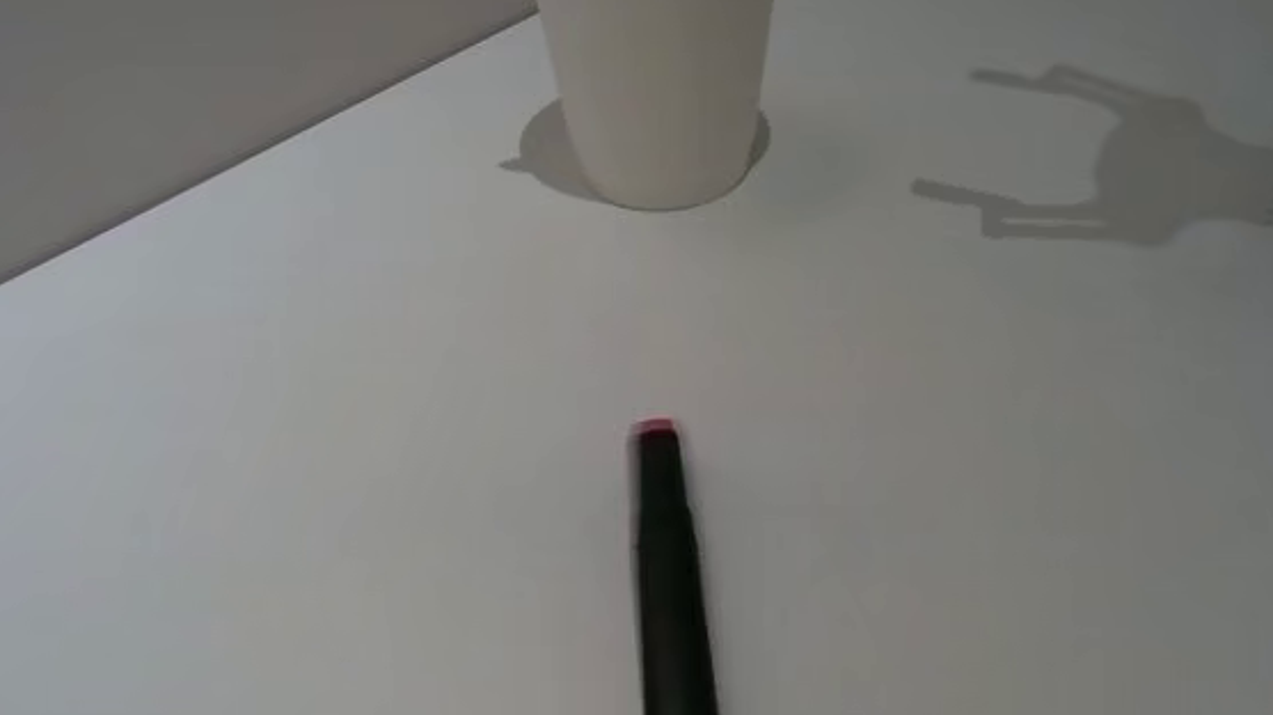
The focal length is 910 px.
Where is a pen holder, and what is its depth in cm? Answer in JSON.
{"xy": [651, 72], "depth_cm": 26.9}
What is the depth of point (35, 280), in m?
0.304
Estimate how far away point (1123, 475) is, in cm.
23.2
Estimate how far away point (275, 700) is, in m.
0.206
